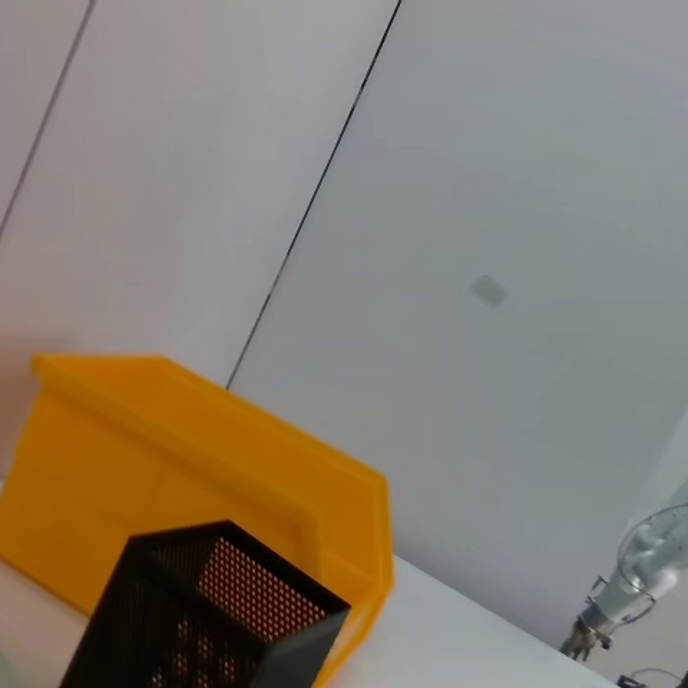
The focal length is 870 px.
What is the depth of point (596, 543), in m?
0.78
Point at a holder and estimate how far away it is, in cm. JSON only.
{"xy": [204, 618], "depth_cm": 31.6}
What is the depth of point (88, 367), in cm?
52.1
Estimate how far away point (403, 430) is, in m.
0.83
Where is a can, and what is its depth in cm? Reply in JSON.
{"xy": [198, 489], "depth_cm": 44.8}
